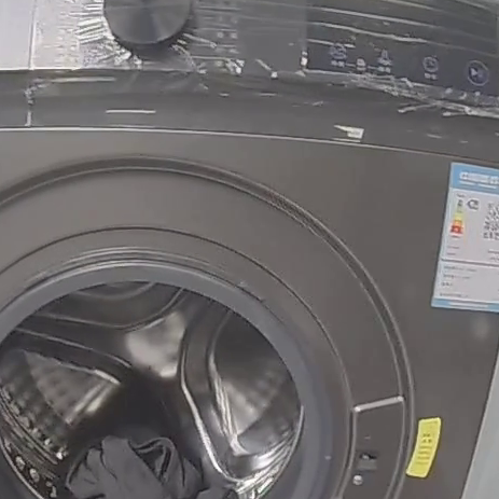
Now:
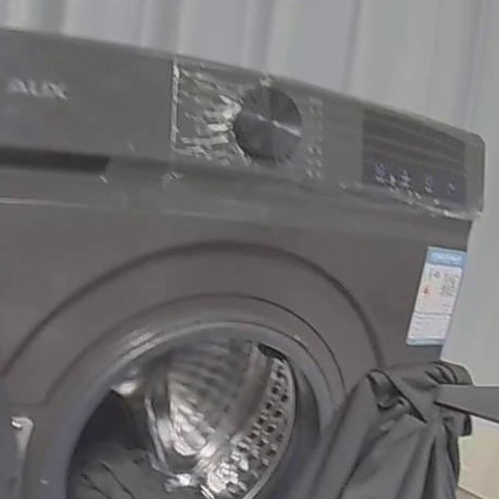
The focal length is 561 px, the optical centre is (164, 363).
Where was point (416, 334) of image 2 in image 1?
[447, 293]
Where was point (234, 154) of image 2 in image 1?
[108, 50]
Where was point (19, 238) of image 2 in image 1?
out of view
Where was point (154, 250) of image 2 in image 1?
[30, 174]
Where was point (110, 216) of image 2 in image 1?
out of view
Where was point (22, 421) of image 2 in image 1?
out of view
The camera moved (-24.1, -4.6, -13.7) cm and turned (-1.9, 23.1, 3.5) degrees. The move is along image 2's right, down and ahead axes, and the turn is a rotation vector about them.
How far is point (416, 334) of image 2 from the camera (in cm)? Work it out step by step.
Same point in image 1: (447, 293)
Lens distortion: too large to triangulate
Depth by eye ≈ 59.4 cm
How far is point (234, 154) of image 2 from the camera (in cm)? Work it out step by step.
Same point in image 1: (108, 50)
Lens distortion: too large to triangulate
Depth by eye ≈ 43.6 cm
